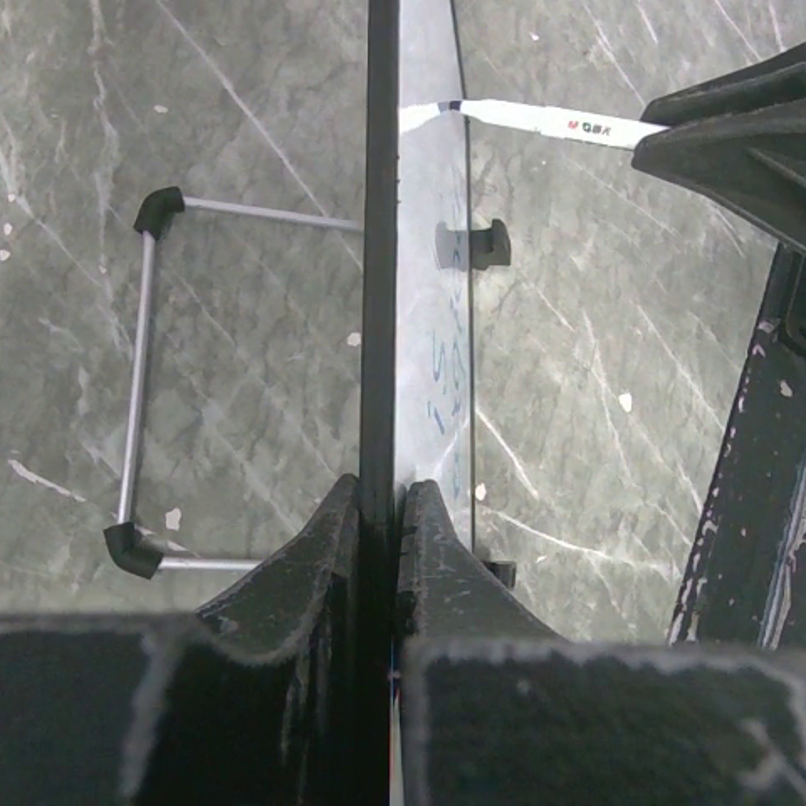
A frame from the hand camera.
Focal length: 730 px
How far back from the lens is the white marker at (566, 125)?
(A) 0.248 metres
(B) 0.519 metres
A

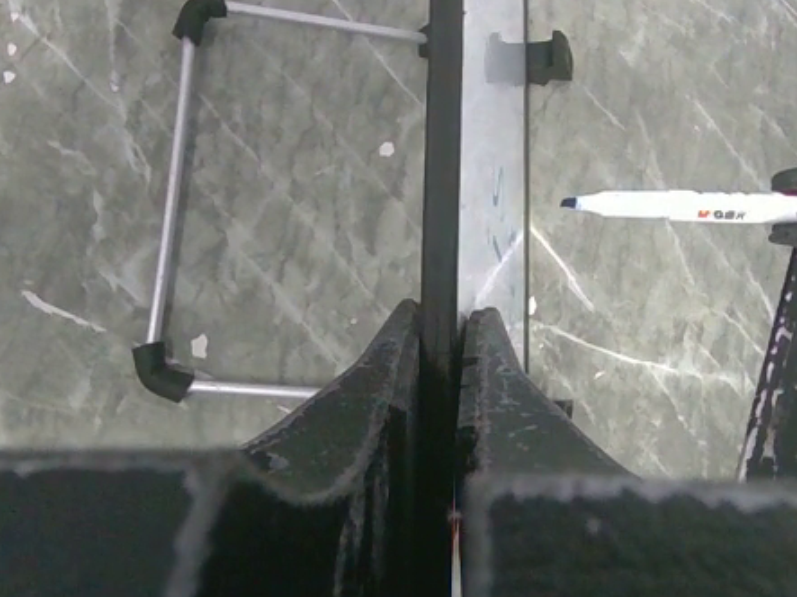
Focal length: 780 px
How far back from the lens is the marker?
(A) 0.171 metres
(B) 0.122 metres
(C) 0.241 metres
C

